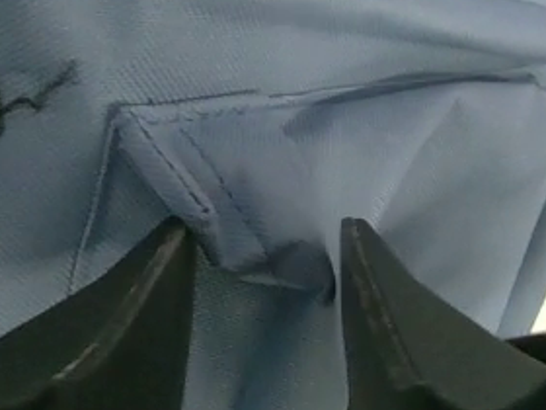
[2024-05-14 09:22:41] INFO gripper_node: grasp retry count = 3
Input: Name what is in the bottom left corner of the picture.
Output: A dark gripper finger.
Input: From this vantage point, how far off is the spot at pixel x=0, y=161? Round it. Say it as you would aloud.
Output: Fourteen centimetres
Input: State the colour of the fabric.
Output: The fabric is greyish blue.
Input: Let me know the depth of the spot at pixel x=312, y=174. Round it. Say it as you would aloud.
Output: Sixteen centimetres
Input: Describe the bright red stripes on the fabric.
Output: No red stripes; it's plain.
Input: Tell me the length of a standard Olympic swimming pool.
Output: 50 metres
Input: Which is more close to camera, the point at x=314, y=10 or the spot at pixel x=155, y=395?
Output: The spot at pixel x=155, y=395
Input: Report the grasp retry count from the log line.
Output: The grasp retry count is 3.
